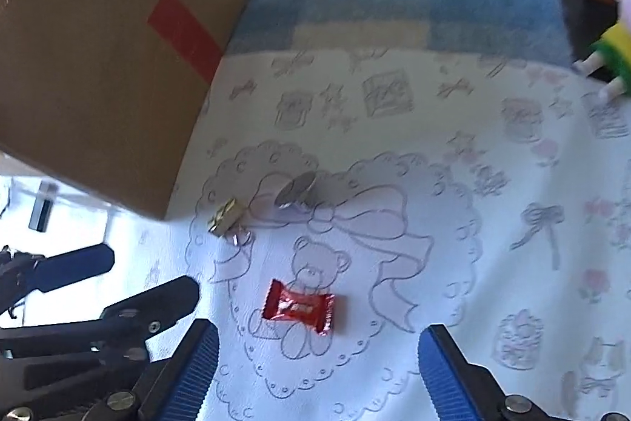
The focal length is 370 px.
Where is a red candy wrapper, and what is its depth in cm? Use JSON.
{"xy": [302, 307], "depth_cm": 24.7}
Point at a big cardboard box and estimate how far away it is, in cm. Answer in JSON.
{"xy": [101, 49], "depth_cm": 21.9}
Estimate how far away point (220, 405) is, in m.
0.262
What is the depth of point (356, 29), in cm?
31.1
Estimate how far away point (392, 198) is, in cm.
26.1
